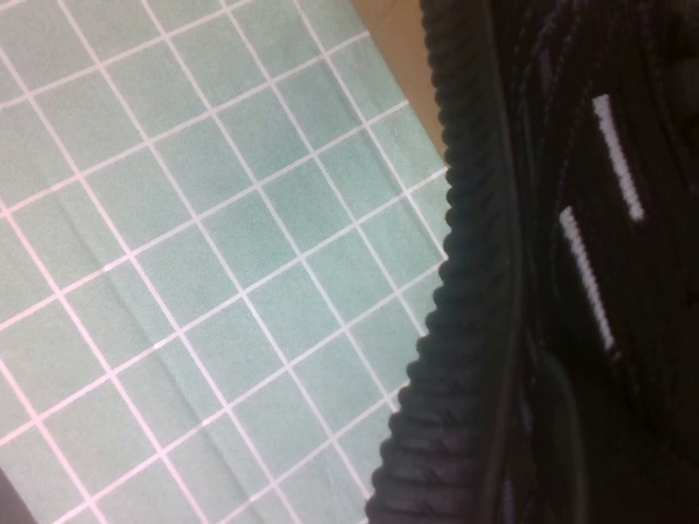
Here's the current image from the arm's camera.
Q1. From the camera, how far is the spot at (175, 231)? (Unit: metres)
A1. approx. 0.359 m

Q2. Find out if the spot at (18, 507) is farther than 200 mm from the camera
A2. yes

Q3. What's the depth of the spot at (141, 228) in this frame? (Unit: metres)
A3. approx. 0.352 m

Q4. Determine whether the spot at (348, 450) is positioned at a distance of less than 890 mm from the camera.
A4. yes

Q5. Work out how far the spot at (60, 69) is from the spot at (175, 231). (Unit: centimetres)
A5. approx. 10.2 cm

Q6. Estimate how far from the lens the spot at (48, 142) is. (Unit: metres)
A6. approx. 0.342 m

